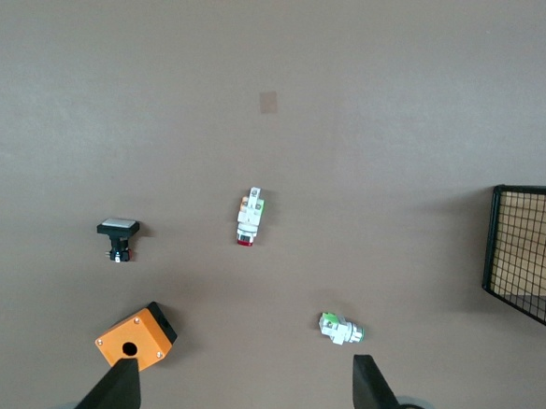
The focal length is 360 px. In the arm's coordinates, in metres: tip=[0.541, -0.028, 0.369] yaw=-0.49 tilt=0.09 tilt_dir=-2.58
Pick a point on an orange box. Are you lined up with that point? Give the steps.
Orange box: at (144, 336)
Spot straight below the gripper: (275, 227)
Gap right in the picture ≈ -0.185 m
Gap up in the picture ≈ -0.140 m
Picture right, in the arm's axes = (cos(yaw), sin(yaw)) = (cos(-0.49), sin(-0.49)) = (0.882, -0.471)
Picture up, in the arm's axes = (-sin(yaw), cos(yaw)) = (0.471, 0.882)
Move = gap right · picture right + gap up · picture up = -0.185 · (0.882, -0.471) + (-0.140) · (0.471, 0.882) = (-0.229, -0.036) m
Goal = tip + move = (0.541, -0.028) + (-0.229, -0.036) = (0.312, -0.064) m
Length of the move = √((-0.229)² + (-0.036)²) = 0.232 m
Lined up (within 0.02 m)? 0.232 ≥ 0.02, so no
